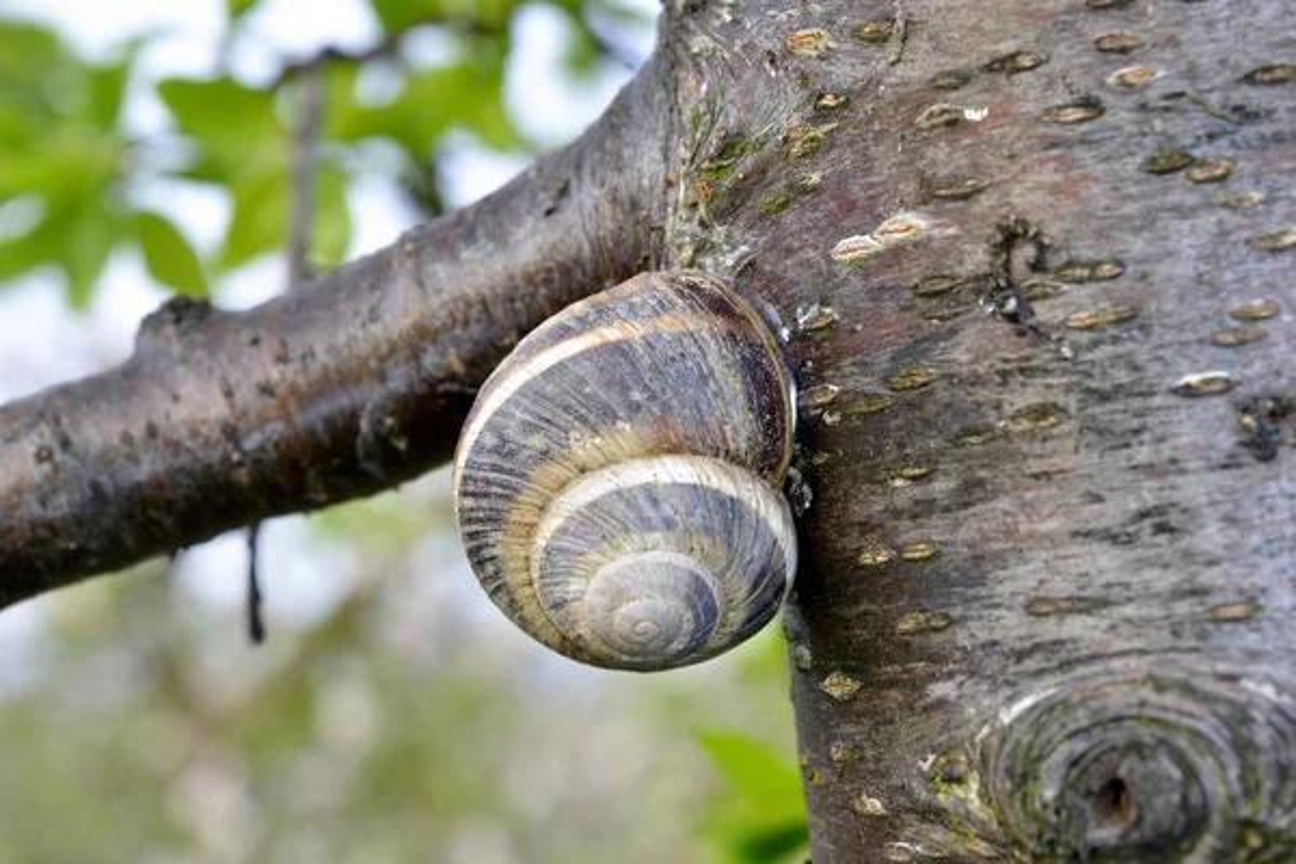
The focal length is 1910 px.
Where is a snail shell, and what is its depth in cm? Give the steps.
Position in the image: (636, 476)
Opposite edges: (601, 662), (670, 273)
Size in the image = √((670 − 601)² + (662 − 273)²) = 395 px
Physical size ≈ 3.6 cm
Distance = focal length × physical size ÷ size in the image = 1910 × 3.6 ÷ 395 = 17.4 cm
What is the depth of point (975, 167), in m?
0.168
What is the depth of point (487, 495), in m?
0.177
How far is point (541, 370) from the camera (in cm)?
17.4
